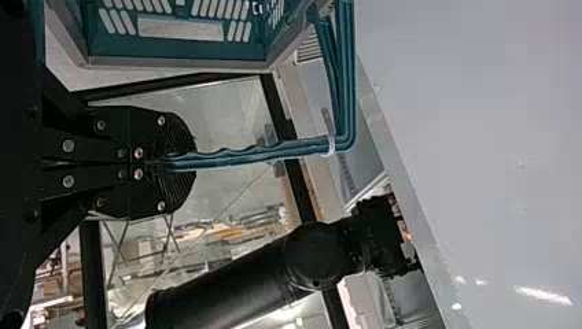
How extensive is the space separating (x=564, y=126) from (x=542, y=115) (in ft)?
0.066

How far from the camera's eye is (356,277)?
68.8 centimetres

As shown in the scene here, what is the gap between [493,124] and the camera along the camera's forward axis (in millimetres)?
268

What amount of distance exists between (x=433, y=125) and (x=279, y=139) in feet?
1.800

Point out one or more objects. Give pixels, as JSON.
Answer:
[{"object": "teal plastic basket", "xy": [179, 47]}]

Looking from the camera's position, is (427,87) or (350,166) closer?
(427,87)

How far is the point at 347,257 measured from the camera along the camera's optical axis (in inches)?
13.52

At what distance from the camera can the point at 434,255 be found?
0.810 feet

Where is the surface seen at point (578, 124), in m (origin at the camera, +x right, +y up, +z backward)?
(0.258, 0.035, -0.265)

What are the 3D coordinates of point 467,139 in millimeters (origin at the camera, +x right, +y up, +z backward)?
(159, 22, -266)

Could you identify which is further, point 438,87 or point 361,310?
point 361,310

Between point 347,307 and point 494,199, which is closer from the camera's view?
point 494,199

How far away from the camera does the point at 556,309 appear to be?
0.232m

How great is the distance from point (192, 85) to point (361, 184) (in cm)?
55.3

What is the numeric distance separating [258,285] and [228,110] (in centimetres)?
63.3

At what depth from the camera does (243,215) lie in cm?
75.5

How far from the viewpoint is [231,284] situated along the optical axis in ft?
1.066

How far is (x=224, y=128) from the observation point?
0.854 m
